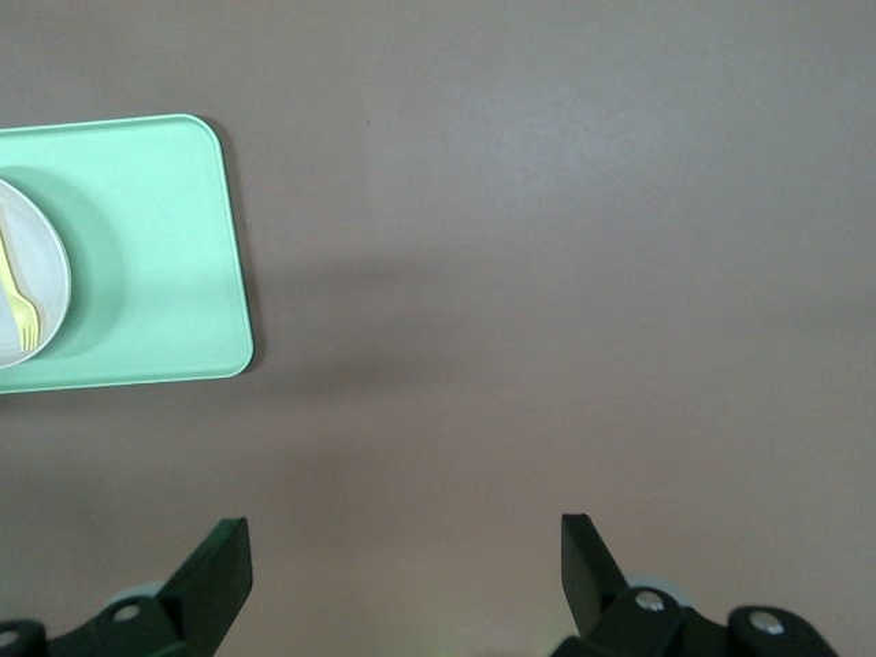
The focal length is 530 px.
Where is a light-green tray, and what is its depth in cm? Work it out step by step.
Position in the image: (132, 190)
Edges: (108, 121), (127, 383)
Span in pixels = √((127 - 108)² + (383 - 121)²) = 263 px
Actual span ≈ 27.0 cm
Distance from the camera = focal length × actual span / span in pixels = 530 × 27.0 / 263 = 54.4 cm
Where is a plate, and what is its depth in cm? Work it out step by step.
Position in the image: (34, 249)
Edges: (13, 273), (69, 273)
Span in pixels = 69 - 13 = 56 px
Actual span ≈ 6.0 cm
Distance from the camera = focal length × actual span / span in pixels = 530 × 6.0 / 56 = 56.8 cm
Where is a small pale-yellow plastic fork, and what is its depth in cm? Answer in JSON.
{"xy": [25, 315], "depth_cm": 55.2}
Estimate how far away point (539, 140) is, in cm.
50.9
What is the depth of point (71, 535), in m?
0.626
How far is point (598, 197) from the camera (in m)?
0.520
